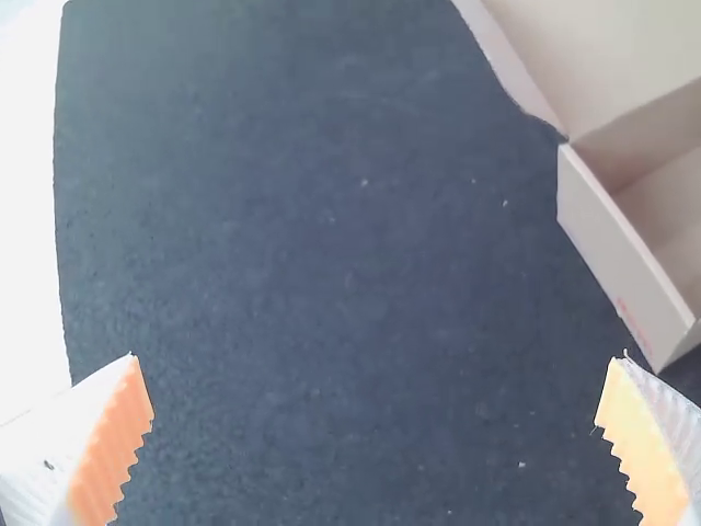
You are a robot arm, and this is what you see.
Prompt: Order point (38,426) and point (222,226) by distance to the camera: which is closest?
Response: point (38,426)

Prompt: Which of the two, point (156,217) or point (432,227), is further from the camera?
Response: point (156,217)

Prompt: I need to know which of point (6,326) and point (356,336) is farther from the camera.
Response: point (6,326)

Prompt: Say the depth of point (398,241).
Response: 417 mm

